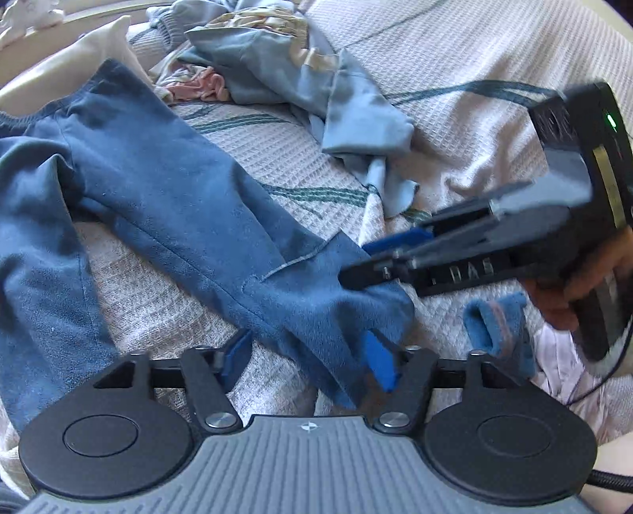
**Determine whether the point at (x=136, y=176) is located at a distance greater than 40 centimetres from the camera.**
No

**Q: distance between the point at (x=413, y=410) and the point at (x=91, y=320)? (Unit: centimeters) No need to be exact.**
Around 16 centimetres

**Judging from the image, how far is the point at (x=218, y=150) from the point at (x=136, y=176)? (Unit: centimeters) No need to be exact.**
Around 9 centimetres

